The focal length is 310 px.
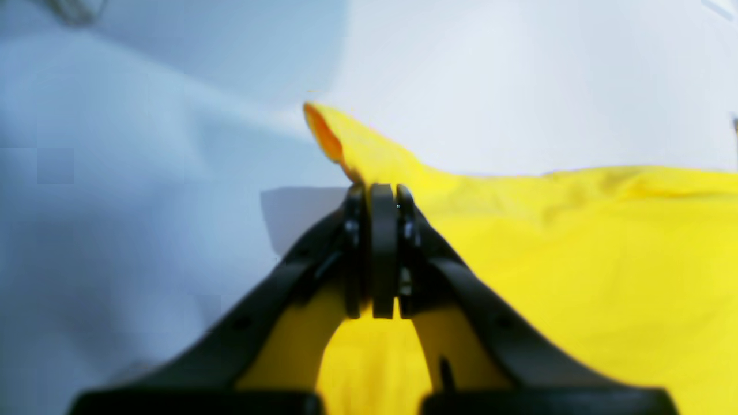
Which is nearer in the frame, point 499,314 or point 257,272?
point 499,314

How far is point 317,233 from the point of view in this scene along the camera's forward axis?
0.09 meters

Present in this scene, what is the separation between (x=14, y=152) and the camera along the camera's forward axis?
0.606ft

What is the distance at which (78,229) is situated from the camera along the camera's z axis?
178 mm

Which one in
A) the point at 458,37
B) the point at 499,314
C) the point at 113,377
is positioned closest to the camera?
the point at 499,314

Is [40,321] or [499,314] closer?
[499,314]

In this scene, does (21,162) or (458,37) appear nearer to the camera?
(21,162)

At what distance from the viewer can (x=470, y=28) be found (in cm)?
26.4

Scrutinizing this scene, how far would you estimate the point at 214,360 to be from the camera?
0.05 metres

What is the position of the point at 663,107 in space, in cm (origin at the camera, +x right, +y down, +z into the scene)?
(25.7, -9.2, 27.5)

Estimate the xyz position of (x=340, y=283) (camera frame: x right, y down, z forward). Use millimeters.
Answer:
(-10, 22, 93)

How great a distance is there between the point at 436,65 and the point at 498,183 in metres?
0.11

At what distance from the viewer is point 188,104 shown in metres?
0.21

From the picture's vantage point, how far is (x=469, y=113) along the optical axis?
238mm

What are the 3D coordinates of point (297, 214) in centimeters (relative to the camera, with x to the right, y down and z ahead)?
(-4.8, 0.2, 19.5)

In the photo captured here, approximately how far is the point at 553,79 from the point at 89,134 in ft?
1.12

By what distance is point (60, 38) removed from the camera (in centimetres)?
20.9

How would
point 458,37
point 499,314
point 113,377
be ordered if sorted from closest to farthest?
point 499,314 < point 113,377 < point 458,37

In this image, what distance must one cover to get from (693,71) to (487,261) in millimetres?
313

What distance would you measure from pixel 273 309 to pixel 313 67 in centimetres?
20.8

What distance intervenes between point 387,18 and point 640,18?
0.861ft

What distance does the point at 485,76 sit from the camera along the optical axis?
0.25 m

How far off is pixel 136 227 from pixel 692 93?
1.526ft
